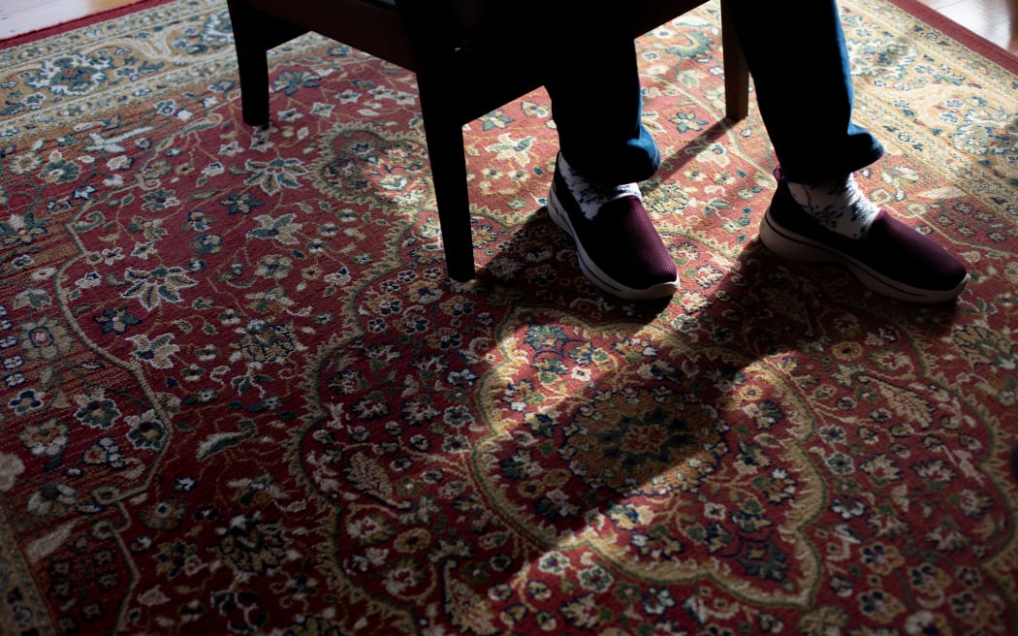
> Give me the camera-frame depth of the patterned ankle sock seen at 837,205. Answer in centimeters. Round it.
150
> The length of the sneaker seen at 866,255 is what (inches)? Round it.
10
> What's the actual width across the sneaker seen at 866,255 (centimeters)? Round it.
8
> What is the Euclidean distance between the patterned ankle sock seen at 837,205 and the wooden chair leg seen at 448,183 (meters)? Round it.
0.46
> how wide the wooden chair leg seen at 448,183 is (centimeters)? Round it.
4
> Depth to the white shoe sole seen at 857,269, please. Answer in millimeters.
1529
